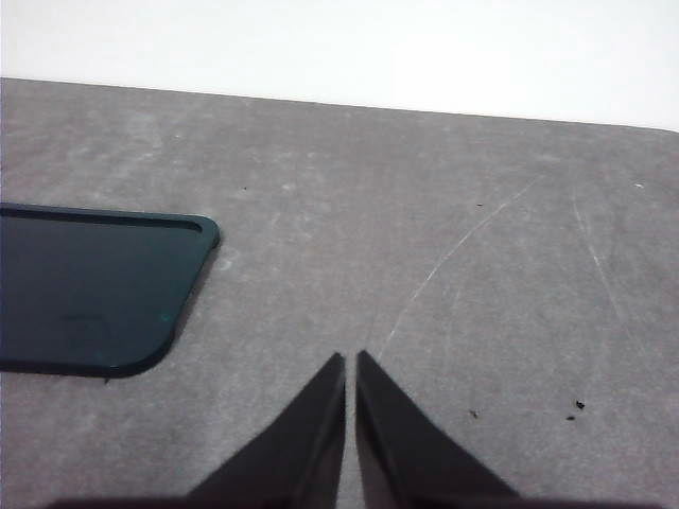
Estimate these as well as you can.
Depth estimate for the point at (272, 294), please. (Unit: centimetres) It's 32.4 centimetres away.
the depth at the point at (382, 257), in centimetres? 37.2 centimetres or so.
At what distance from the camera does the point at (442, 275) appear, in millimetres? Estimated at 359 millimetres.
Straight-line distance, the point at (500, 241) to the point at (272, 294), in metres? My estimate is 0.202 metres.
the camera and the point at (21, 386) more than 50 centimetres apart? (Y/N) N.
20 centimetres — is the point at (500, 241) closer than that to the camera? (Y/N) N.
